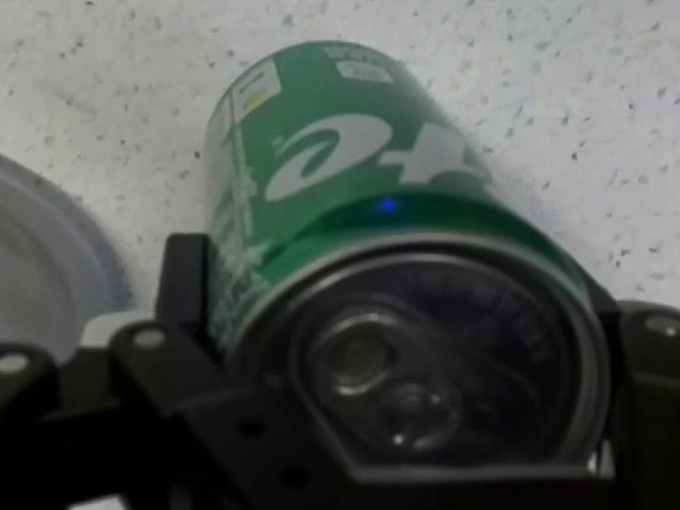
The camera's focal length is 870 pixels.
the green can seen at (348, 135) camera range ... 14.1 cm
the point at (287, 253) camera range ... 11.9 cm
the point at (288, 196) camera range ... 13.0 cm
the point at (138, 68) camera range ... 22.5 cm
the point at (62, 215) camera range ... 23.6 cm
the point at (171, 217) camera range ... 24.9 cm
